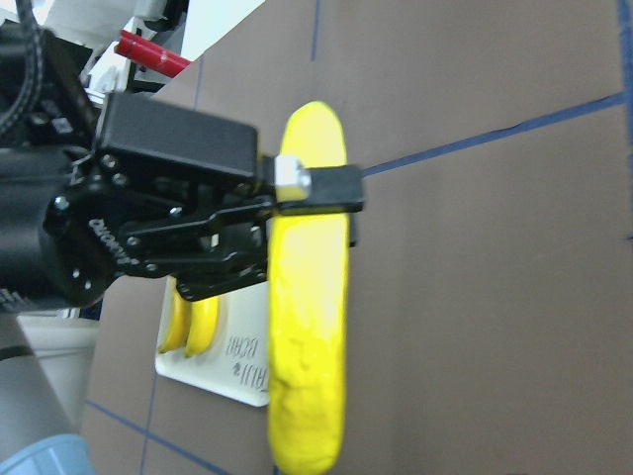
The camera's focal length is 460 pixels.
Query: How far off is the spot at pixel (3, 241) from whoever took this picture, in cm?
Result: 19.1
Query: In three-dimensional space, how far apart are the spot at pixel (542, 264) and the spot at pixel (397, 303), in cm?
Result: 15.4
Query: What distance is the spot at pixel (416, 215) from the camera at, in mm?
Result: 486
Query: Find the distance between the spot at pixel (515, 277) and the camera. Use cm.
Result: 39.2
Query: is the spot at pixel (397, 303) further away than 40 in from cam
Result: No
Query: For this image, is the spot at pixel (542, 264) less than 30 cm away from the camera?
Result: No
